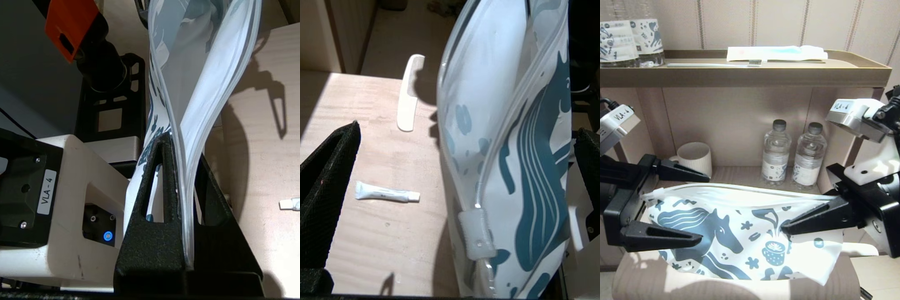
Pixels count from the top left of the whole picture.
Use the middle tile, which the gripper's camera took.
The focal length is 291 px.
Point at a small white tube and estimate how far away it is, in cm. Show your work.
Pixel: (387, 194)
Endpoints: (355, 189), (418, 202)
Apparent size = sqrt((418 - 355)^2 + (202 - 189)^2) = 64 px
Real size ≈ 7.1 cm
Depth = focal length * real size / apparent size = 291 * 7.1 / 64 = 32.3 cm
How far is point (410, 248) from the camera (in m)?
0.299
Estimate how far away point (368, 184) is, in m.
0.338
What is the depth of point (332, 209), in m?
0.095
